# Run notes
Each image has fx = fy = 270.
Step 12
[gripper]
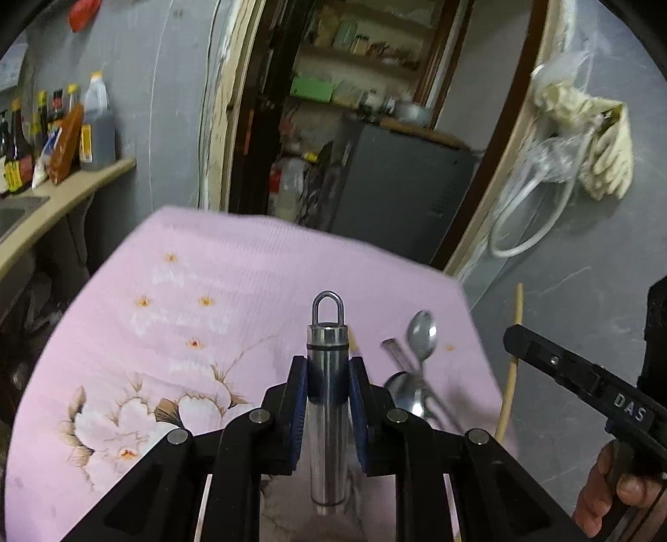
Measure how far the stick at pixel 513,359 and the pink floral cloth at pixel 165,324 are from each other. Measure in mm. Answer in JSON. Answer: {"estimate_mm": 275}
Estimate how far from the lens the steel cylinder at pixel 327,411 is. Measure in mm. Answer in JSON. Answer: {"estimate_mm": 107}
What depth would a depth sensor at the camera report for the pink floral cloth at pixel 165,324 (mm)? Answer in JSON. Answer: {"estimate_mm": 207}
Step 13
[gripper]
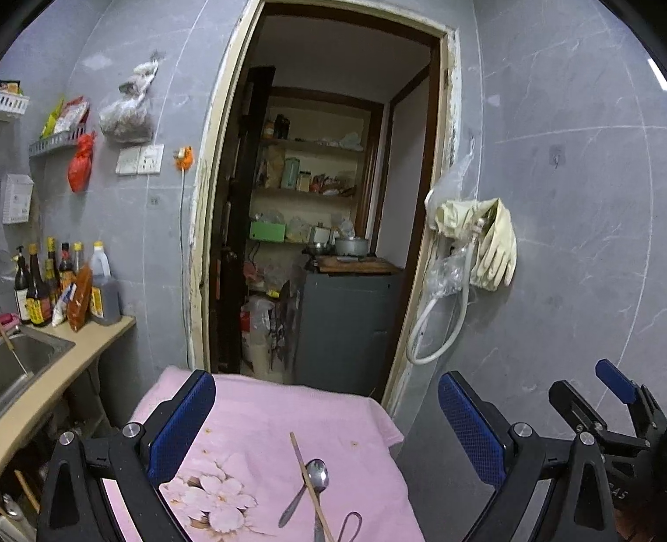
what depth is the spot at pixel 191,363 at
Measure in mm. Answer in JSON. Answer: {"estimate_mm": 770}
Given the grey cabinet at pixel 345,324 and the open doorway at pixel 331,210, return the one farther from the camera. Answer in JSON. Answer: {"estimate": "open doorway"}
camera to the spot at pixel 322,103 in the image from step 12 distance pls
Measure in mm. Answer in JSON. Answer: {"estimate_mm": 1554}
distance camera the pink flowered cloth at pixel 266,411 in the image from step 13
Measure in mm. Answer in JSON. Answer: {"estimate_mm": 457}
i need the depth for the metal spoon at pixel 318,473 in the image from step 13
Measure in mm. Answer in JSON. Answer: {"estimate_mm": 322}
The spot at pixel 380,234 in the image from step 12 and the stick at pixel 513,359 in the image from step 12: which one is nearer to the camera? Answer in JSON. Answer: {"estimate": "stick at pixel 513,359 in the image from step 12"}
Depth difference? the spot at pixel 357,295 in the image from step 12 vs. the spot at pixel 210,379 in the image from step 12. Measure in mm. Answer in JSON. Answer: {"estimate_mm": 120}
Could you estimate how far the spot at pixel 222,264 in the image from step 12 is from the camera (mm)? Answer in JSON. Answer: {"estimate_mm": 279}
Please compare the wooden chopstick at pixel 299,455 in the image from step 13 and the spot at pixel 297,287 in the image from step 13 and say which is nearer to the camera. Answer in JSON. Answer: {"estimate": "wooden chopstick at pixel 299,455 in the image from step 13"}
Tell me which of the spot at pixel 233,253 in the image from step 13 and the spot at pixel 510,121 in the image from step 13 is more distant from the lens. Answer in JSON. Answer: {"estimate": "spot at pixel 233,253 in the image from step 13"}
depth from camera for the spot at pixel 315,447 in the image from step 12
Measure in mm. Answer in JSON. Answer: {"estimate_mm": 102}
